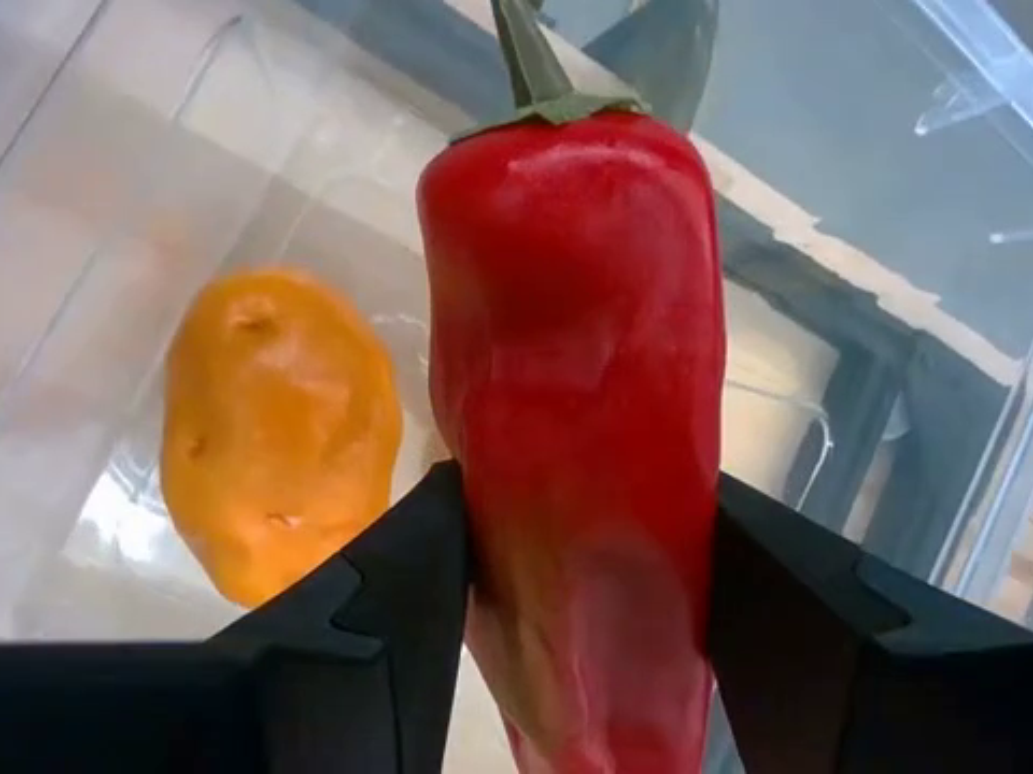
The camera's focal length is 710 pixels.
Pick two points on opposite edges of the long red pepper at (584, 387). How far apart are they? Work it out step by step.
Physical size ≈ 3.8 cm
Endpoints: (431, 398), (723, 378)
Size in pixels = √((723 - 431)² + (398 - 378)²) = 293 px
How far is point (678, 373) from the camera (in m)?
0.083
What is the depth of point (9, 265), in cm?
20.2
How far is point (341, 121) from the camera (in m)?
0.231
